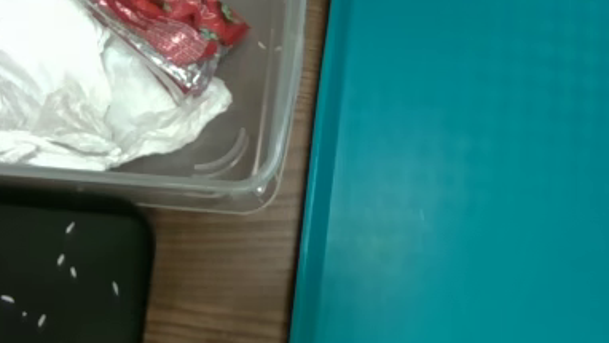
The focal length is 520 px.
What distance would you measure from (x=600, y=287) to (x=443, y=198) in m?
0.12

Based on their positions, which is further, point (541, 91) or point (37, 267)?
point (541, 91)

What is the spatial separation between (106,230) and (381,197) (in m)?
0.17

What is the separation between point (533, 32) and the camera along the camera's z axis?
352 mm

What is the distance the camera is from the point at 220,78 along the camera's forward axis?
0.32 meters

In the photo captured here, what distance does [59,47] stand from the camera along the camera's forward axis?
30.0 centimetres

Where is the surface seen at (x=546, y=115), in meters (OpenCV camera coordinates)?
(0.165, -0.038, 0.345)

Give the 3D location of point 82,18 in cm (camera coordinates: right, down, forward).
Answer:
(-12.4, -8.6, 30.1)

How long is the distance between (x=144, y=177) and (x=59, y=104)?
0.08 meters

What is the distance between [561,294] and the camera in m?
0.33

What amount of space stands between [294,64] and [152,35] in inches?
4.13

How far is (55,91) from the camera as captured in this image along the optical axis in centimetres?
29.6

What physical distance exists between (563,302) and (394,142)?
15.4 cm

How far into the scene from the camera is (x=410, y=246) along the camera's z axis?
0.33 meters

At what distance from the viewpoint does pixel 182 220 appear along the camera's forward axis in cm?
31.9

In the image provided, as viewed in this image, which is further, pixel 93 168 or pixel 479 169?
pixel 479 169

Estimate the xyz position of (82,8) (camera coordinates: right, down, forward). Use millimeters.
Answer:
(-124, -91, 301)

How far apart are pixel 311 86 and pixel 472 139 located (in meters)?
0.11

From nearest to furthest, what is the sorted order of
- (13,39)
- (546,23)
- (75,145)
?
(75,145)
(13,39)
(546,23)

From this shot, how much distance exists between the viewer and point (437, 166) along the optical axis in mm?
334

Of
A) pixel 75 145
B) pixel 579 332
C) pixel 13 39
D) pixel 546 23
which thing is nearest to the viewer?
pixel 75 145

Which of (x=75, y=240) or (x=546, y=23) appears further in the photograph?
(x=546, y=23)

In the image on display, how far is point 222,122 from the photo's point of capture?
321 millimetres
